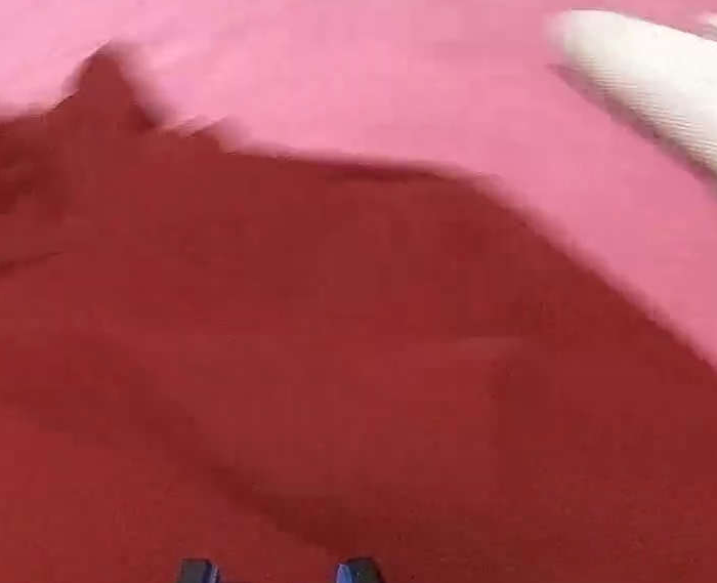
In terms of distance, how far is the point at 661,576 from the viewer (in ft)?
0.359

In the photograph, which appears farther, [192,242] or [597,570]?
[192,242]

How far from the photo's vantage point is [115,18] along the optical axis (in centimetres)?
42.5

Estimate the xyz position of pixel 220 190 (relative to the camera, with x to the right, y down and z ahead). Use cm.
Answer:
(-4.7, -3.6, 21.3)

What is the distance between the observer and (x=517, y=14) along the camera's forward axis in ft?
1.176

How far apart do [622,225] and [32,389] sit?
0.194m

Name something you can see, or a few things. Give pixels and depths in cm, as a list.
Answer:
- whole dark red sweater (293, 413): 14.4 cm
- pink bed (345, 35): 33.7 cm

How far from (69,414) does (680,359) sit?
0.540 feet

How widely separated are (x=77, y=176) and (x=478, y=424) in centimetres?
18.1

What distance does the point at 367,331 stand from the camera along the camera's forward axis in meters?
0.164

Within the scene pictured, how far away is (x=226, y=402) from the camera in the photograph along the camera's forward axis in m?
0.148

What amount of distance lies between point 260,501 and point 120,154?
165 mm

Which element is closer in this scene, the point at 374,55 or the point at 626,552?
the point at 626,552

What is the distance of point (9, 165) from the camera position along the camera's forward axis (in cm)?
23.4

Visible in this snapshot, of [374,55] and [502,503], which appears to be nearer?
[502,503]

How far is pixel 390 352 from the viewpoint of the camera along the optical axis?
0.157 metres

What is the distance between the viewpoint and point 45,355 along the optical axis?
167 millimetres

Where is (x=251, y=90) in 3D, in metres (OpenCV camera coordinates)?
(-0.049, -0.099, 0.291)
